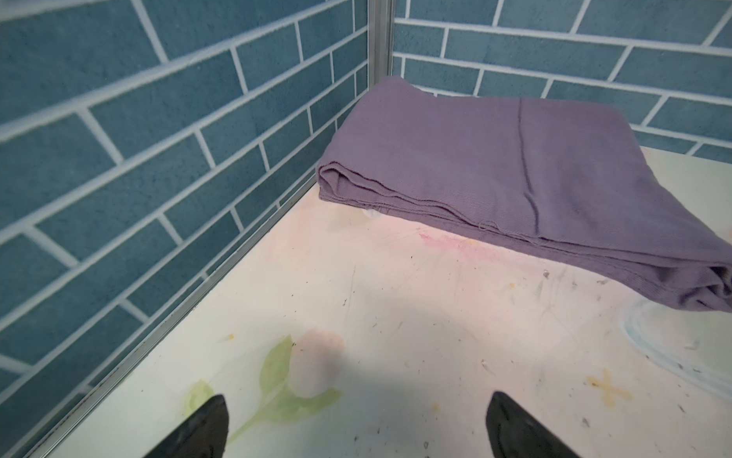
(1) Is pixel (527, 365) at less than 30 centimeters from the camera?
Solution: Yes
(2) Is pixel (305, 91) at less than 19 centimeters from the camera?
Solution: No
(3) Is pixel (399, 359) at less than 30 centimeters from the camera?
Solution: Yes
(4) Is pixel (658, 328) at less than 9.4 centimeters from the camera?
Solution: No
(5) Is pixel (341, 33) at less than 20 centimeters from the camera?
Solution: No
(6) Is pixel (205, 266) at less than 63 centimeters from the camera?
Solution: Yes
